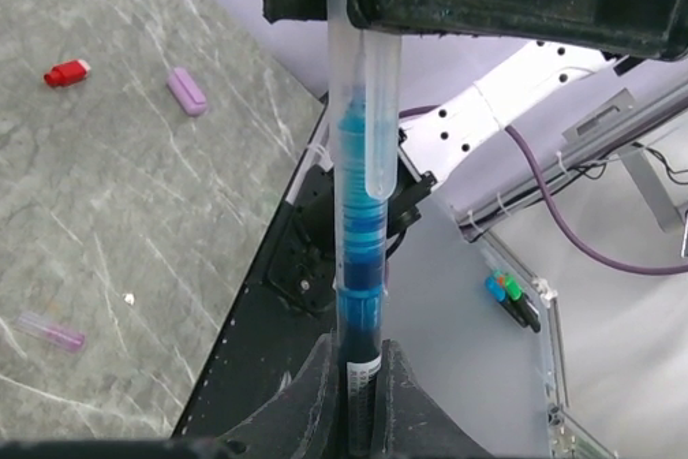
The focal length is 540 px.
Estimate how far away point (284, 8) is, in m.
0.076
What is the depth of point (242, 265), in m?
0.487
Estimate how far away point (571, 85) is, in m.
0.736
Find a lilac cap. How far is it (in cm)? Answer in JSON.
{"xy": [182, 85], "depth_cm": 51.5}
